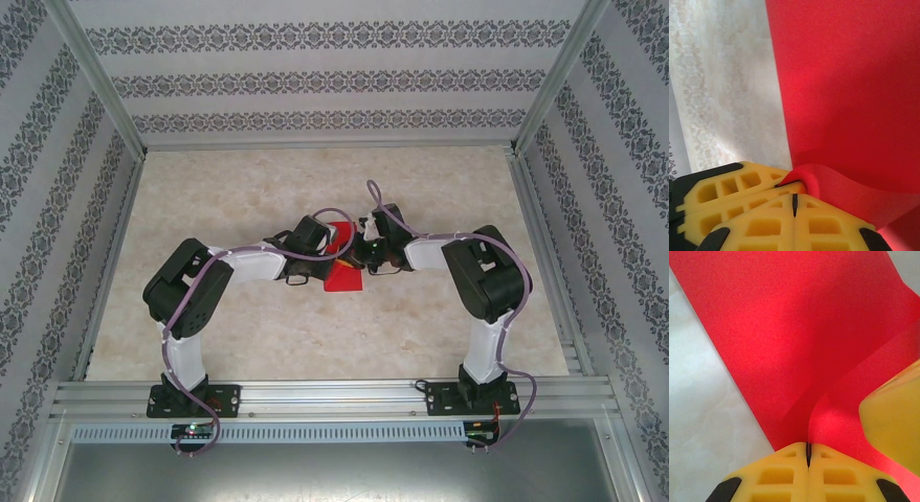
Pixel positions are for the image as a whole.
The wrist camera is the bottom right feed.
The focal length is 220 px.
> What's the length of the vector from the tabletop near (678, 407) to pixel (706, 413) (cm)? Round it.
Roughly 1 centimeter in a straight line.
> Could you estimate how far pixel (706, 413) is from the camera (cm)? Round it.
The camera is 9 centimeters from pixel (706, 413).
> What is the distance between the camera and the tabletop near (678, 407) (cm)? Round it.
Maybe 9 centimeters.
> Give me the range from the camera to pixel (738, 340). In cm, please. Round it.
The depth is 10 centimeters.
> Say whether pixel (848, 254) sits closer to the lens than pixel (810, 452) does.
No.
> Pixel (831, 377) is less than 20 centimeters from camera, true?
Yes.
